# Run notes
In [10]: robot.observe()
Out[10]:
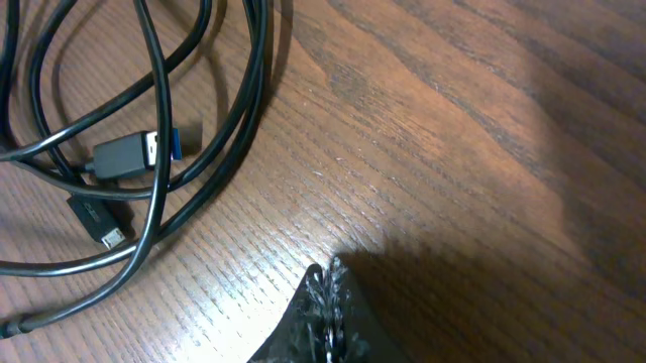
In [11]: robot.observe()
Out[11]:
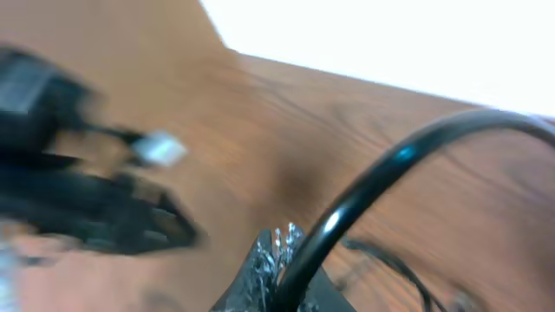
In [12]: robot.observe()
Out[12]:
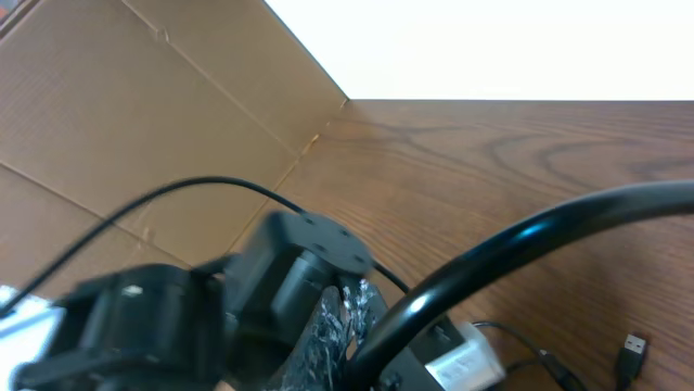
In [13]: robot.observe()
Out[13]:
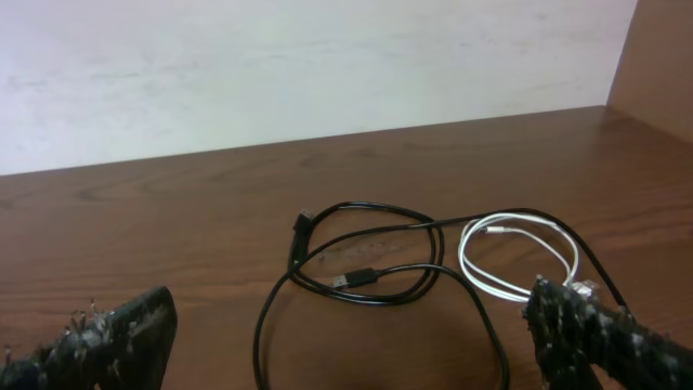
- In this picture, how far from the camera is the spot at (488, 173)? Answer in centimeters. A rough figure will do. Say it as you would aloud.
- forty-seven centimetres
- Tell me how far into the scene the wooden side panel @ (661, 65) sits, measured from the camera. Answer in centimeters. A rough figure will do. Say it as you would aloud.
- fifty-three centimetres
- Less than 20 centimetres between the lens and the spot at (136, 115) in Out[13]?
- no
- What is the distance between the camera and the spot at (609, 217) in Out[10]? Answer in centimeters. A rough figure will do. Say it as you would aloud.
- eight centimetres
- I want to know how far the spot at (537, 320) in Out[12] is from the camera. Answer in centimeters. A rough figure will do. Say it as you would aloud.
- thirty-six centimetres
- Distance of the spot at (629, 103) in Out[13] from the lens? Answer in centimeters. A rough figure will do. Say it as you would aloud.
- fifty-nine centimetres
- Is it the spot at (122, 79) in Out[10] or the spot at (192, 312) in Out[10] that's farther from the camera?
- the spot at (122, 79) in Out[10]
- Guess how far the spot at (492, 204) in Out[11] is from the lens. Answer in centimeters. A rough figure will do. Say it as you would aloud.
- thirty-five centimetres
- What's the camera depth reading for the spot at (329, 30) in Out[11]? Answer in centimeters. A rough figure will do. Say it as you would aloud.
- fifty-seven centimetres
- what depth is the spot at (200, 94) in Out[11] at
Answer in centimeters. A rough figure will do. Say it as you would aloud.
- eighty-one centimetres
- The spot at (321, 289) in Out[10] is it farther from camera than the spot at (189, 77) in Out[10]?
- no
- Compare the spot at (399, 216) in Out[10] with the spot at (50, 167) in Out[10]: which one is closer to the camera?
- the spot at (399, 216) in Out[10]
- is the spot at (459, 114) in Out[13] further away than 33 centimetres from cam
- yes
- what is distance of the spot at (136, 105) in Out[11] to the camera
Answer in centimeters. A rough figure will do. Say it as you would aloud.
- eighty-one centimetres
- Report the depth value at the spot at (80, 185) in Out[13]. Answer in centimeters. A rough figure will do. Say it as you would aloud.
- fifty-four centimetres
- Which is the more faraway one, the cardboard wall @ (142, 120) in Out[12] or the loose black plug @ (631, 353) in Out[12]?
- the cardboard wall
